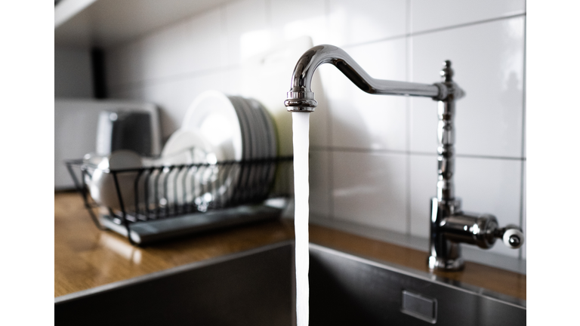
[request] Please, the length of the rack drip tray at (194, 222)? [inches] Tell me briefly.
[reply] The object referred to as the rack drip tray at (194, 222) is roughly 15.0in long.
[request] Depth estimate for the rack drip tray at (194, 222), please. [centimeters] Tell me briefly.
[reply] From where the picture was taken, the rack drip tray at (194, 222) is about 119.0cm away.
